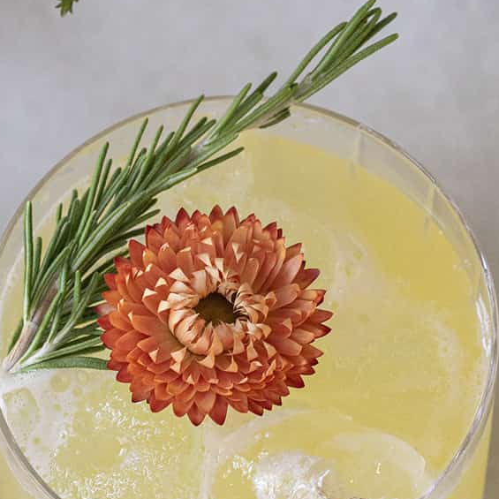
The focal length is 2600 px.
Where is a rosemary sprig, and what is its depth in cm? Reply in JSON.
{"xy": [140, 191], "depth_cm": 42.8}
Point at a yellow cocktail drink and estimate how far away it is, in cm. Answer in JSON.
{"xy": [278, 494], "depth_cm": 42.6}
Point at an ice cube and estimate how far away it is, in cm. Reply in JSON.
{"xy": [306, 497], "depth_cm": 42.4}
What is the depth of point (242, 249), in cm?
39.9
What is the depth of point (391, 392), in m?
0.440
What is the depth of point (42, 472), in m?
0.433
